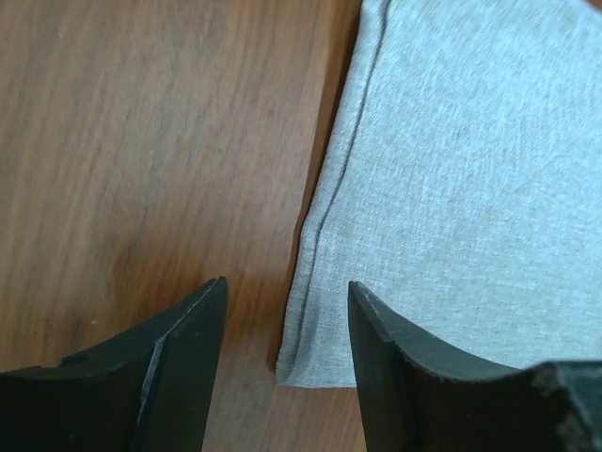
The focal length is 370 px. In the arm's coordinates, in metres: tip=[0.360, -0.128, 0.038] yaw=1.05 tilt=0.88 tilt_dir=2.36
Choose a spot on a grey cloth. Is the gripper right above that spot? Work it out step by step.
Grey cloth: at (456, 202)
Where the gripper would land: (271, 280)
Offset right in the picture: about 0.107 m
Offset up in the picture: about 0.040 m
Picture right, in the arm's axes = (cos(yaw), sin(yaw)) = (cos(1.05), sin(1.05)) = (0.498, 0.867)
Picture up, in the arm's axes = (-sin(yaw), cos(yaw)) = (-0.867, 0.498)
Move = offset right * picture right + offset up * picture up = 0.107 * (0.498, 0.867) + 0.040 * (-0.867, 0.498) = (0.019, 0.113) m
New position = tip + move = (0.360, -0.128) + (0.019, 0.113) = (0.379, -0.015) m
Length of the move = sqrt(0.019^2 + 0.113^2) = 0.115 m
Lined up (within 0.02 m)? 0.115 >= 0.02, so no
